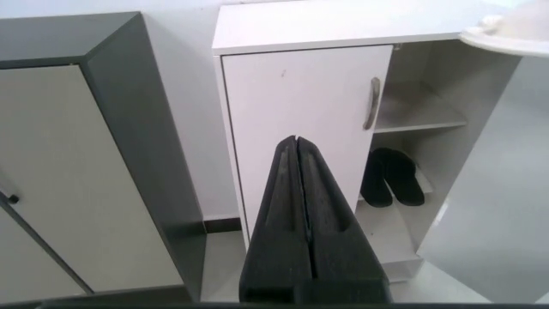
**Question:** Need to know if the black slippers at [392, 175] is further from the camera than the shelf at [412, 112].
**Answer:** Yes.

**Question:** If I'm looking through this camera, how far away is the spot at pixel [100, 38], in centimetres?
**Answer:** 39.5cm.

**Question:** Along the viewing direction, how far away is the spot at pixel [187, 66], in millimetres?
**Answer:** 614mm.

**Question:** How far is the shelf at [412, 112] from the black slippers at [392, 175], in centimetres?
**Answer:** 17.6cm.

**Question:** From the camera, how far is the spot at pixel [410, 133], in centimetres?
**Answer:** 74.1cm.

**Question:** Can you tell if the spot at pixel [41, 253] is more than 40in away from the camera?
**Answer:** No.

